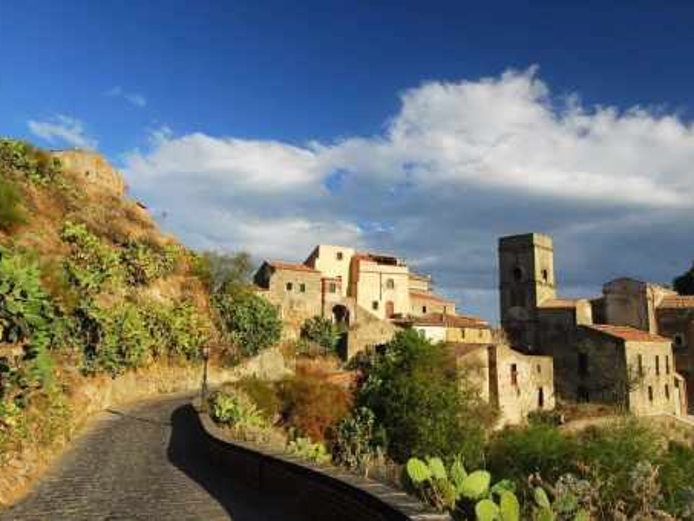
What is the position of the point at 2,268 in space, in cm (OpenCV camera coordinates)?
(-581, 14, 902)

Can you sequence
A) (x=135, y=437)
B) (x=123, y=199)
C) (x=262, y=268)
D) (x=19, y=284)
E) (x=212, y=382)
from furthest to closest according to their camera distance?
(x=262, y=268) > (x=123, y=199) > (x=212, y=382) > (x=135, y=437) > (x=19, y=284)

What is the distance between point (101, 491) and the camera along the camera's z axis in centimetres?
972

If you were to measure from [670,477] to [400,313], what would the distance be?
37.3 meters

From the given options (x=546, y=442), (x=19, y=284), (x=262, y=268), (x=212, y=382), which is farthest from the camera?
(x=262, y=268)

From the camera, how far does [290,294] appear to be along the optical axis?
4663 cm

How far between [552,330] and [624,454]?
86.0 ft

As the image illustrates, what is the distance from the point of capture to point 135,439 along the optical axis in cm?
1493

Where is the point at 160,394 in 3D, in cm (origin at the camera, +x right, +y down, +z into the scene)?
(-915, 657, 2615)

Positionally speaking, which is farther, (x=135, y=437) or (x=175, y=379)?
(x=175, y=379)

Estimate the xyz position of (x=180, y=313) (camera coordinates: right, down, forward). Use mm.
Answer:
(-9235, 2931, 29522)

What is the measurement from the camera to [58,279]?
21383mm

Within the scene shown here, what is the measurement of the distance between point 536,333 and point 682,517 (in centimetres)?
4327

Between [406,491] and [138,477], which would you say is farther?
[138,477]

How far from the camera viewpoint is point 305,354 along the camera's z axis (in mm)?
40805

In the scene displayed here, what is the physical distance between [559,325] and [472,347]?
1220 cm

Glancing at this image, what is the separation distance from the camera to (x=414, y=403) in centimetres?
2729

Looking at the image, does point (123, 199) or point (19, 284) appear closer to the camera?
point (19, 284)

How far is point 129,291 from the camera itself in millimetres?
28713

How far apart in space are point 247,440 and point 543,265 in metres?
45.9

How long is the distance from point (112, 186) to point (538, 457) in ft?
127

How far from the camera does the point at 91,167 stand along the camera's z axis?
144ft

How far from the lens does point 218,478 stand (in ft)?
35.7
